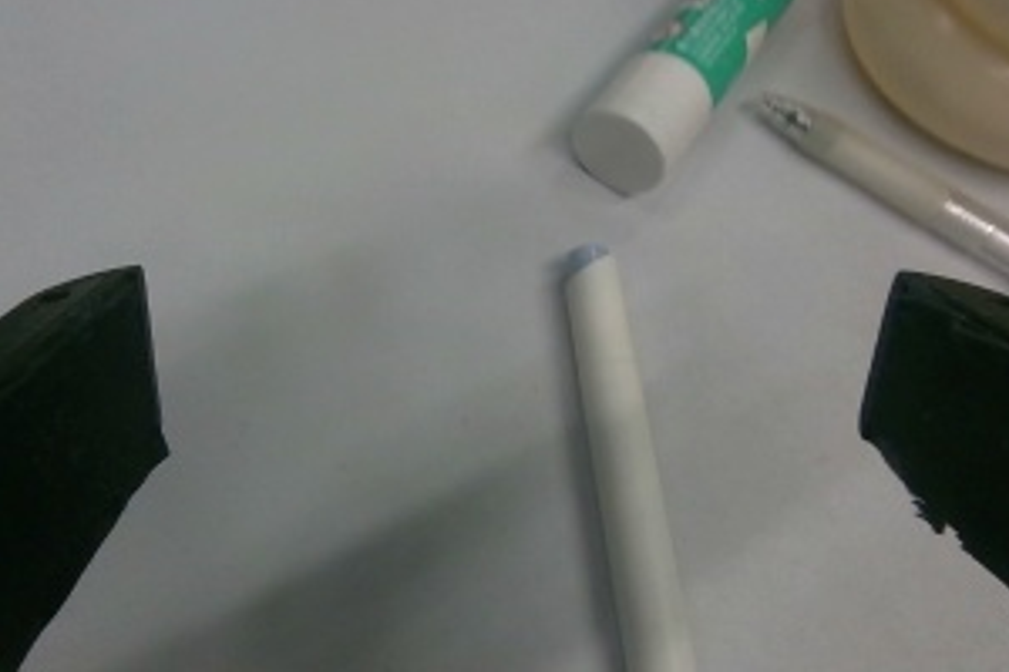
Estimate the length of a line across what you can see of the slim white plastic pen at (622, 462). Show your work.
Actual size ≈ 1.4 cm
Edge pixels: (592, 468), (655, 457)
Size in pixels = sqrt((655 - 592)^2 + (468 - 457)^2) = 64 px
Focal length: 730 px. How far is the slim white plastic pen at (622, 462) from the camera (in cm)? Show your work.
Distance = focal length * actual size / size in pixels = 730 * 1.4 / 64 = 16.0 cm
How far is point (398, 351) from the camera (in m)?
0.16
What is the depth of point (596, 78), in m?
0.21
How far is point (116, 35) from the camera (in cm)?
19.8
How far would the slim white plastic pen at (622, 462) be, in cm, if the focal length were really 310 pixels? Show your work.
Distance = focal length * actual size / size in pixels = 310 * 1.4 / 64 = 6.8 cm
